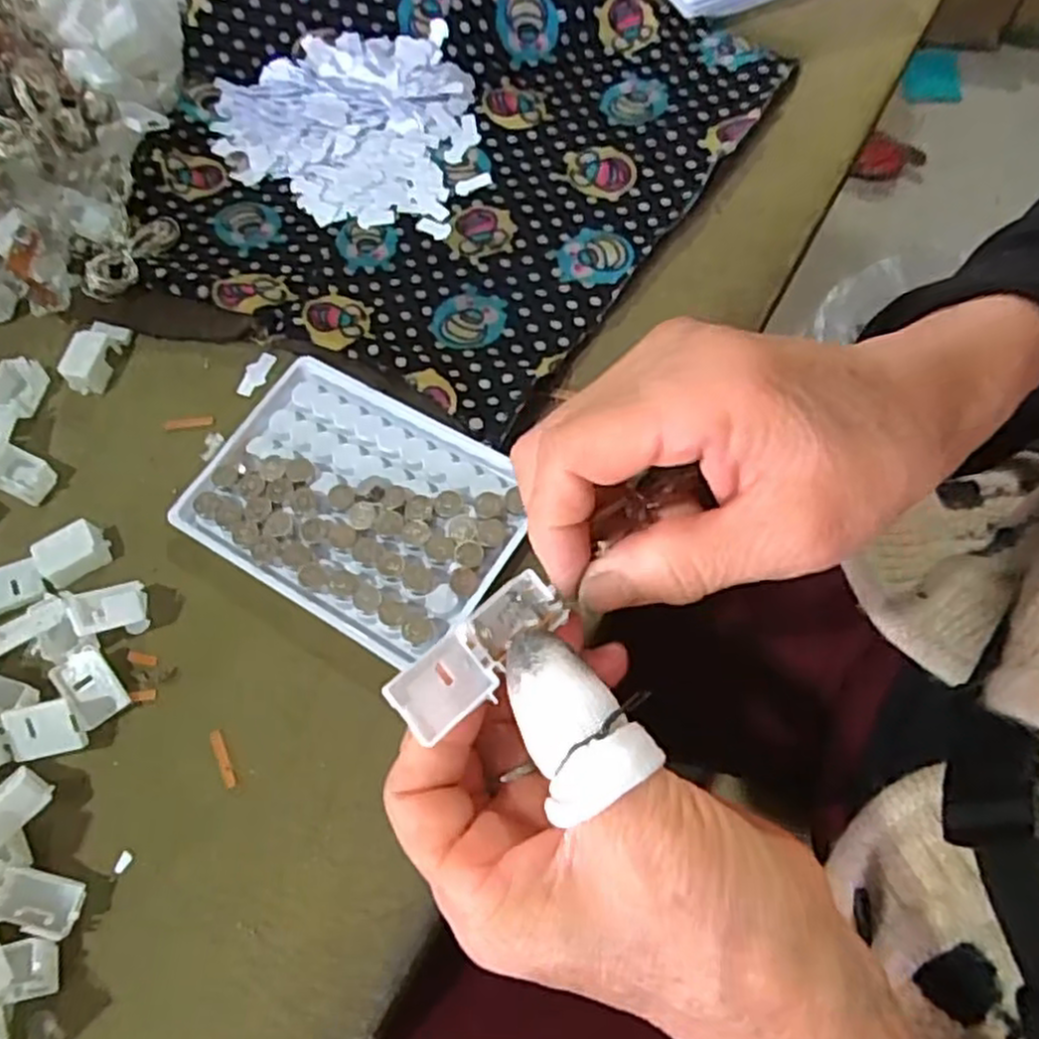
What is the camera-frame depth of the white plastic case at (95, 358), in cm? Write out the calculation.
Edge pixels: (108, 324), (75, 392)
Physical span parallel to the image plane: about 3.4 cm
Span in pixels = sqrt((108 - 75)^2 + (392 - 324)^2) = 76 px
Focal length: about 750 px
Depth = focal length * physical span / span in pixels = 750 * 3.4 / 76 = 33.6 cm
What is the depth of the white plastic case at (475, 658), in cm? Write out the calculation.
Edge pixels: (404, 721), (556, 591)
Physical span parallel to the image plane: about 5.4 cm
Span in pixels = sqrt((556 - 404)^2 + (721 - 591)^2) = 200 px
Depth = focal length * physical span / span in pixels = 750 * 5.4 / 200 = 20.3 cm
